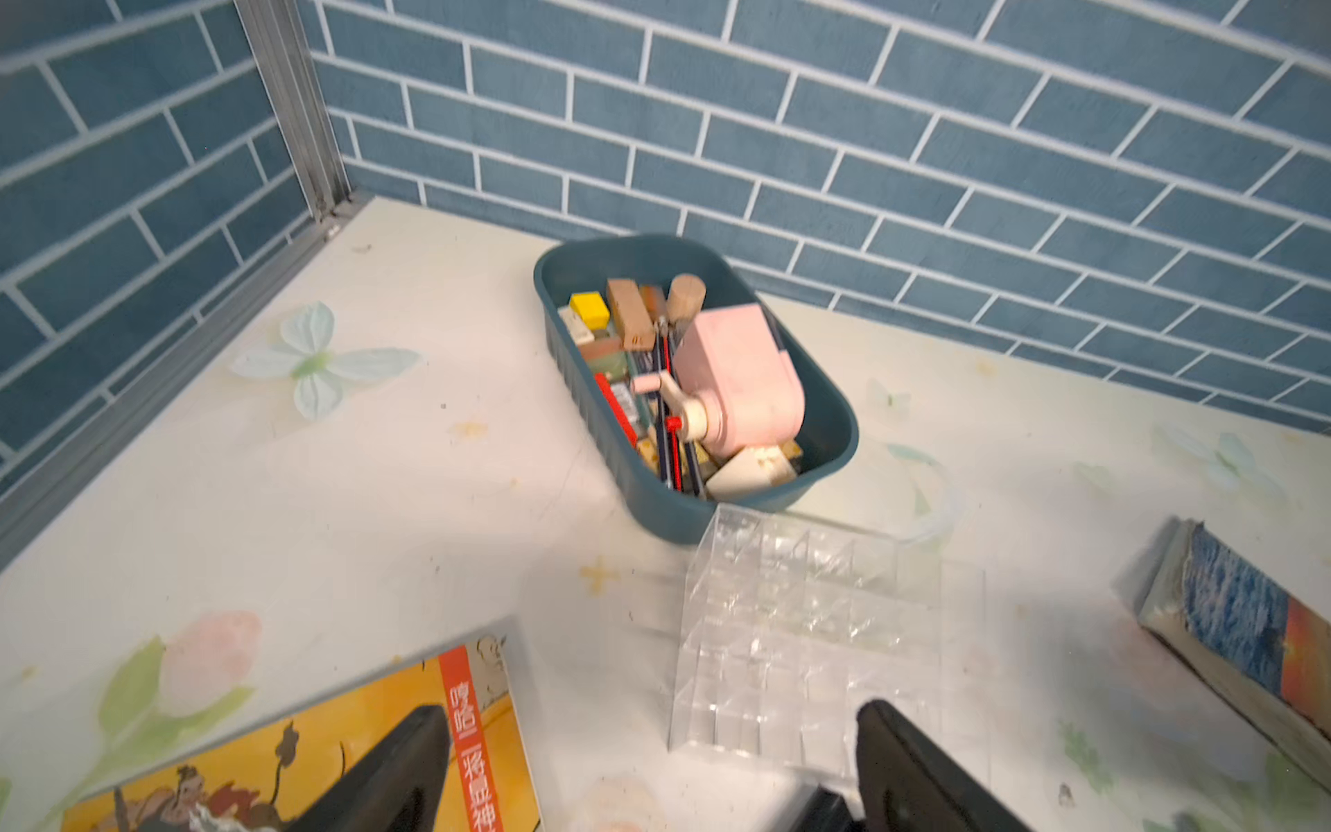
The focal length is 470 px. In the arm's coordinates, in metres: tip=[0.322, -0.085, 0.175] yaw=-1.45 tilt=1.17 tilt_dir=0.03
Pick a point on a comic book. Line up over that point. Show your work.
Comic book: at (309, 763)
Where the gripper would land: (576, 793)
Gap right in the image ≈ -0.114 m
Gap up in the image ≈ 0.007 m
Image right, in the arm's axes = (cos(yaw), sin(yaw)) = (cos(-1.45), sin(-1.45)) = (0.121, -0.993)
Image up, in the arm's axes = (-sin(yaw), cos(yaw)) = (0.993, 0.121)
Move = gap right × image right + gap up × image up = -0.114 × (0.121, -0.993) + 0.007 × (0.993, 0.121) = (-0.007, 0.114) m
New position = tip + move = (0.322, -0.085) + (-0.007, 0.114) = (0.315, 0.029) m
Distance to move = √((-0.007)² + 0.114²) = 0.114 m
Lined up before the move (within 0.02 m)? 0.114 ≥ 0.02, so no
